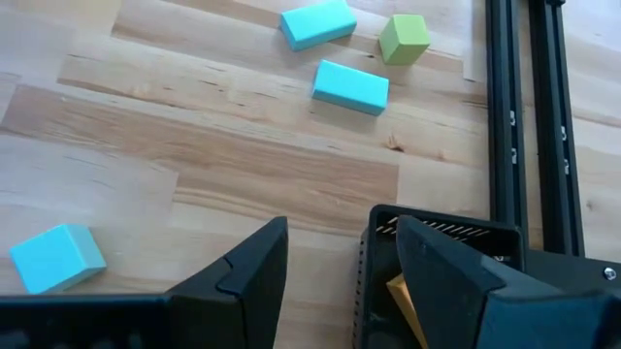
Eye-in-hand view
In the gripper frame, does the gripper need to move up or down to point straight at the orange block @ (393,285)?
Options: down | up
down

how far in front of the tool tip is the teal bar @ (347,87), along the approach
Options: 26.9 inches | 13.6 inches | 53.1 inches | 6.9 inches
6.9 inches

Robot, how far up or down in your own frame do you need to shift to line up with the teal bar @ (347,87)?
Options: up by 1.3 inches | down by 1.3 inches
up by 1.3 inches

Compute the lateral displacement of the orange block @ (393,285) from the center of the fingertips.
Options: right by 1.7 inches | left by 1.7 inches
right by 1.7 inches

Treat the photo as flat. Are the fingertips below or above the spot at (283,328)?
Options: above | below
above

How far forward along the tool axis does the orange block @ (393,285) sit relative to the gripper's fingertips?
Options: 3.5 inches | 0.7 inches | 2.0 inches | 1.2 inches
3.5 inches

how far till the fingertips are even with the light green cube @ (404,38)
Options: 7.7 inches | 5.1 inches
7.7 inches

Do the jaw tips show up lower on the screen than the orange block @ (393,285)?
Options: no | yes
no

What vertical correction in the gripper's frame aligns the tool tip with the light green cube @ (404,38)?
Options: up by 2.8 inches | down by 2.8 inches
up by 2.8 inches

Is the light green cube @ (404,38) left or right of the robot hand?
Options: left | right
right

